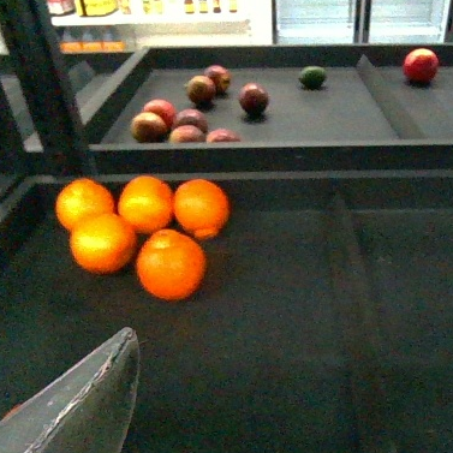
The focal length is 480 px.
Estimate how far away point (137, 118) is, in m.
1.017
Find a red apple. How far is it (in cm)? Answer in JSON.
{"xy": [165, 109], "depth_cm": 109.8}
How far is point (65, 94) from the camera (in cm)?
78.9
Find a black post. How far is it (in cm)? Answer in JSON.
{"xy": [18, 27], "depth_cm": 70.8}
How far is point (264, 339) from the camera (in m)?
0.619
